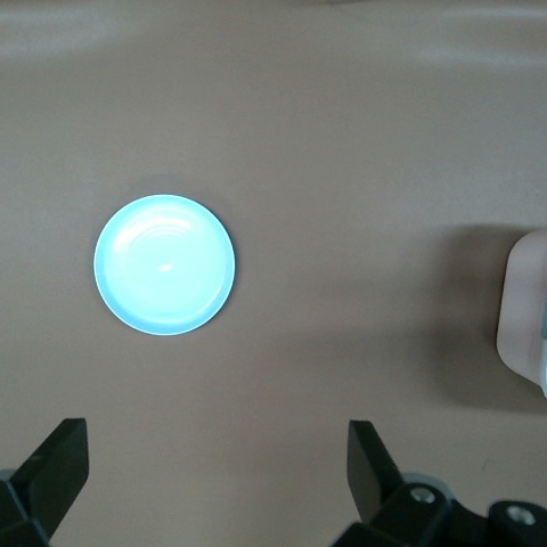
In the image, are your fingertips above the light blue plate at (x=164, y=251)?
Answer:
no
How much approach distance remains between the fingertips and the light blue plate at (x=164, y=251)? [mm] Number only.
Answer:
435
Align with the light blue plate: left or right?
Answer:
left
